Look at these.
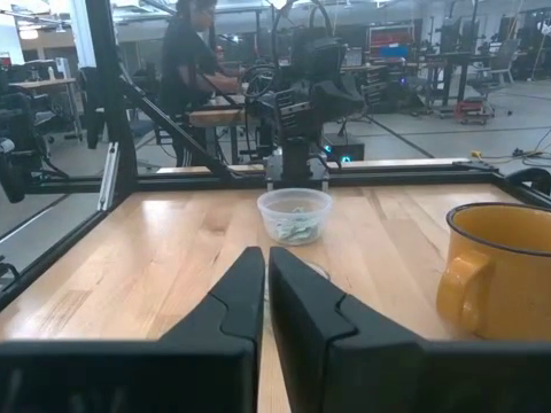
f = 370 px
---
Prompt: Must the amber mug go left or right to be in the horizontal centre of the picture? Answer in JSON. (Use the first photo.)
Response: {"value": "left"}

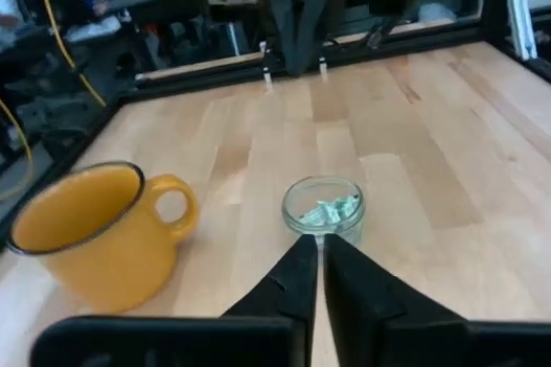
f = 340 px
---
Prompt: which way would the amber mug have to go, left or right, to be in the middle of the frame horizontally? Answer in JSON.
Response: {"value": "right"}

